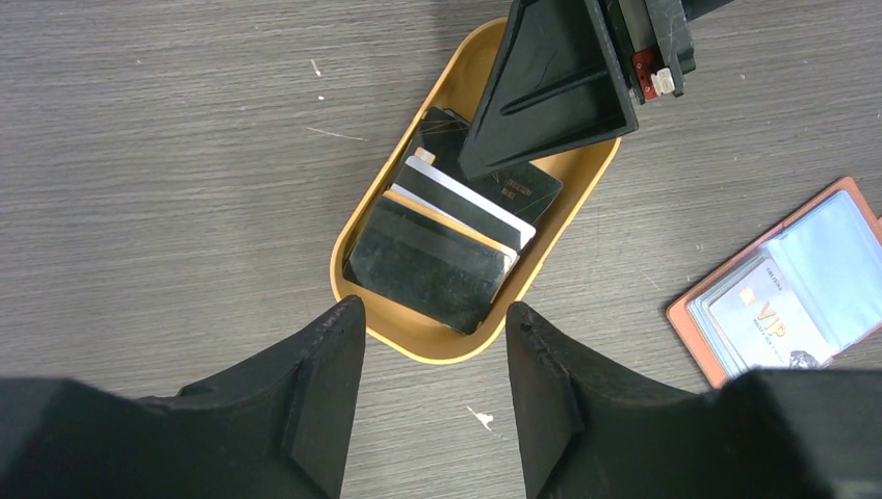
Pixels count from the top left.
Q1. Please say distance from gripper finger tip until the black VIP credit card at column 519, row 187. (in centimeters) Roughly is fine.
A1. Estimated at 12 centimeters.

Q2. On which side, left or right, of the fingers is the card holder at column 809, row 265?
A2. Easy: right.

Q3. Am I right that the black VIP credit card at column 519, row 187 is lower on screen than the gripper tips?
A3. No.

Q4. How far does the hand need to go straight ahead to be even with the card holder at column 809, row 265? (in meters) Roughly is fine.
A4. It's 0.10 meters.

